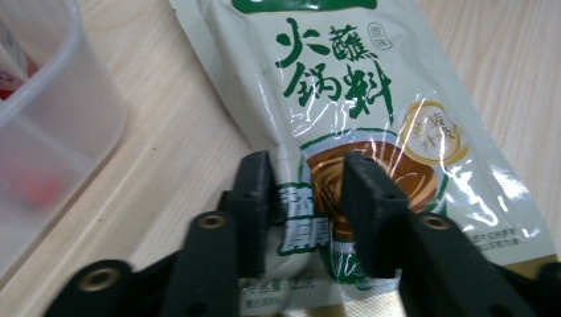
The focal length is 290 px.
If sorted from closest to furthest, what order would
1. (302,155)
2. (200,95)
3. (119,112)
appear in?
(302,155) < (119,112) < (200,95)

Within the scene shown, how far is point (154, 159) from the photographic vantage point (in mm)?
118

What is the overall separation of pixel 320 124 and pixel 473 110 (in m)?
0.084

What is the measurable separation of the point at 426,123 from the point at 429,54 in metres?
0.044

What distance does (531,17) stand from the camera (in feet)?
0.521

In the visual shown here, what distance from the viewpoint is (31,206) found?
0.087 metres

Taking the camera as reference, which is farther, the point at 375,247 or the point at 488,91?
the point at 488,91

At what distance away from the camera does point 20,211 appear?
85mm

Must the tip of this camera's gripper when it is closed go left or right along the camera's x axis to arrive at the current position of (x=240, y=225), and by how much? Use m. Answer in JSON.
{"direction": "left", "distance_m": 0.020}

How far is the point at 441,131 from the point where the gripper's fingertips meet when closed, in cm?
6.0

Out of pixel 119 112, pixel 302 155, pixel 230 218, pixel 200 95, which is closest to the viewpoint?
pixel 230 218

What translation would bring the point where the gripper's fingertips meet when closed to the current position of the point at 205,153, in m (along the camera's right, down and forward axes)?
(-0.041, -0.009, 0.006)

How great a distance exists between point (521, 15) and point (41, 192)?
23.8cm

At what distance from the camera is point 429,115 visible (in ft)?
0.393

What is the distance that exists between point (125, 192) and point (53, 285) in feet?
0.125

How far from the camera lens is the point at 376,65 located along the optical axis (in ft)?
0.371

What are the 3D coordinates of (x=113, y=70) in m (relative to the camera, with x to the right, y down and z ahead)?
(-0.079, -0.042, 0.135)

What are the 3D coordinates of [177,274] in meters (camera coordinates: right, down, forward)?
(-0.019, 0.021, 0.052)

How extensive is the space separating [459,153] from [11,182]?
15.1 centimetres

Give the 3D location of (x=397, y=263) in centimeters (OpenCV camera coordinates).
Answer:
(2.9, 2.6, 7.2)

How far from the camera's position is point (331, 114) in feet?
0.321

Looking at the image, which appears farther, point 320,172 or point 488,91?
point 488,91

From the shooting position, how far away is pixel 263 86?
0.093 m

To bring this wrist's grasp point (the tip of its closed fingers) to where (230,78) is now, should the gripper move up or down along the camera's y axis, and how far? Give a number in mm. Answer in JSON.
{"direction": "up", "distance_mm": 35}

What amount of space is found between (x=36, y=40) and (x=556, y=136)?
0.728ft

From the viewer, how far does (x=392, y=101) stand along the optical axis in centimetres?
11.5

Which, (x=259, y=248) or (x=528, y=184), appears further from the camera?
(x=528, y=184)
